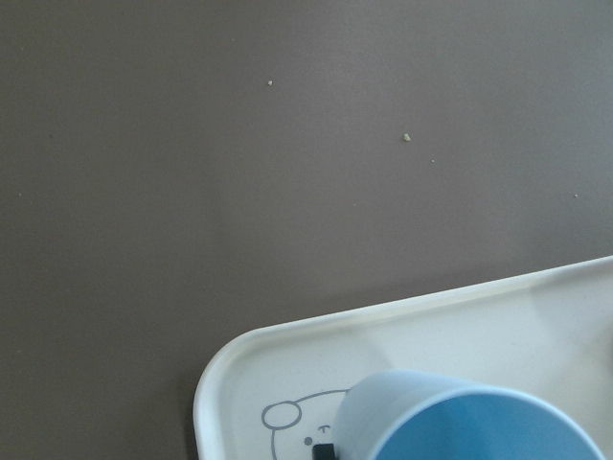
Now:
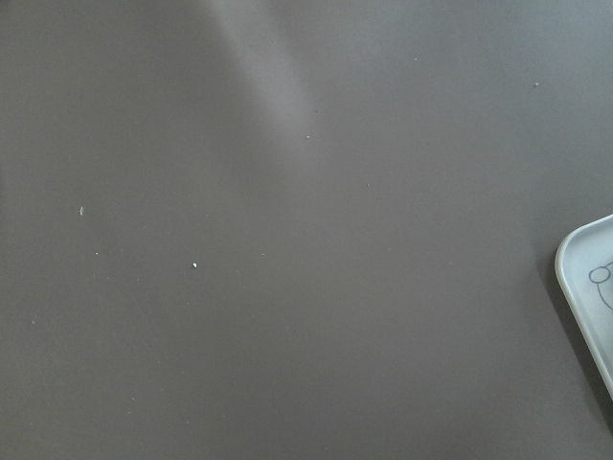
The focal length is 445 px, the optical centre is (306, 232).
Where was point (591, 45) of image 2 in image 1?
[372, 47]
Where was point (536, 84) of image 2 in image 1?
[268, 85]
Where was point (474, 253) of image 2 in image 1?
[70, 343]
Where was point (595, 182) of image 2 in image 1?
[319, 258]
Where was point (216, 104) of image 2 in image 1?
out of view
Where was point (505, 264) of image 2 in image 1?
[121, 370]
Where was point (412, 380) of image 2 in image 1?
out of view
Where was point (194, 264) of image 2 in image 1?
out of view
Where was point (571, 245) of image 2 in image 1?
[241, 358]
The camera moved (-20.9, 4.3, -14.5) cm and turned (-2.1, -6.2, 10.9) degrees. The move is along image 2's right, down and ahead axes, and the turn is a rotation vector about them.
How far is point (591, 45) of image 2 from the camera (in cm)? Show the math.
In image 1: (372, 47)
Lens distortion: small
Corrected for the turn = (372, 47) rotated by (2.1, 6.2, -10.9) degrees = (384, 10)
Disparity in x = 384 - 591 = -207 px
Pixels from centre = 384 - 306 = 78 px
Depth = (focal length * move right - pixels from centre * move ahead) / disparity = (445 * (-20.9) - 78 * (-14.5)) / (-207) = (-9300.5 - (-1131)) / (-207) = -8169.5 / (-207) = 39.5 cm
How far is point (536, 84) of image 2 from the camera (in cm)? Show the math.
In image 1: (268, 85)
Lens distortion: small
Corrected for the turn = (268, 85) rotated by (2.1, 6.2, -10.9) degrees = (287, 73)
Disparity in x = 287 - 536 = -249 px
Pixels from centre = 287 - 306 = -19 px
Depth = (focal length * move right - pixels from centre * move ahead) / disparity = (445 * (-20.9) - (-19) * (-14.5)) / (-249) = (-9300.5 - 275.5) / (-249) = -9576 / (-249) = 38.5 cm
